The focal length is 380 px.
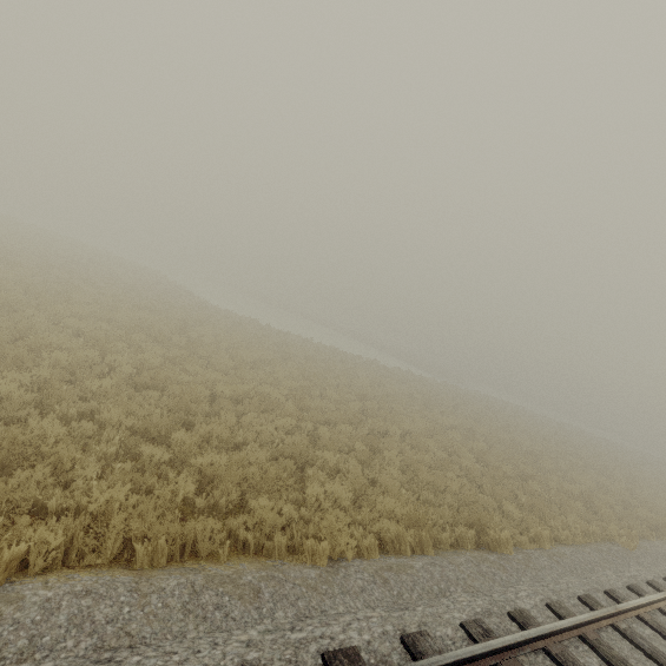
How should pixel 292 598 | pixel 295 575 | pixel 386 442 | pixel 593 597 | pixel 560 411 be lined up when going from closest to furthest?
1. pixel 292 598
2. pixel 295 575
3. pixel 593 597
4. pixel 386 442
5. pixel 560 411

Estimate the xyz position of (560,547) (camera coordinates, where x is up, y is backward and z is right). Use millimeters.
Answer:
(-5310, -9250, 5642)

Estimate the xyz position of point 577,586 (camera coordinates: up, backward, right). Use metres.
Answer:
(-4.79, -7.07, 4.62)

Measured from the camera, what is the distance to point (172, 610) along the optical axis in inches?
158

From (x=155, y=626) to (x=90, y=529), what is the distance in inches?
69.1

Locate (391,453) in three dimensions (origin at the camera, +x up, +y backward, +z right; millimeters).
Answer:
(-3472, -10932, 1722)

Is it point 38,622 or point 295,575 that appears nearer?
point 38,622

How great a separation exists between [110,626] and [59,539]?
1295 mm

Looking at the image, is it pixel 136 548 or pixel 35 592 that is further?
pixel 136 548

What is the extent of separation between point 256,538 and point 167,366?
7.68 metres

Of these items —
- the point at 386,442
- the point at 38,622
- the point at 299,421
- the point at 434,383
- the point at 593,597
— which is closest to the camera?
the point at 38,622

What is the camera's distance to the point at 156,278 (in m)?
34.6

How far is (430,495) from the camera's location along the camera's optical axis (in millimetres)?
9579

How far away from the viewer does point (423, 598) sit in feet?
18.0

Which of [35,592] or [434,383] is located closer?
[35,592]

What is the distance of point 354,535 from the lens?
268 inches

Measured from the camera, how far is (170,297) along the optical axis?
27.2m

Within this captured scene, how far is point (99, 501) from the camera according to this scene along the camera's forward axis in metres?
5.23

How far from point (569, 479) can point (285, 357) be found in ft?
48.9
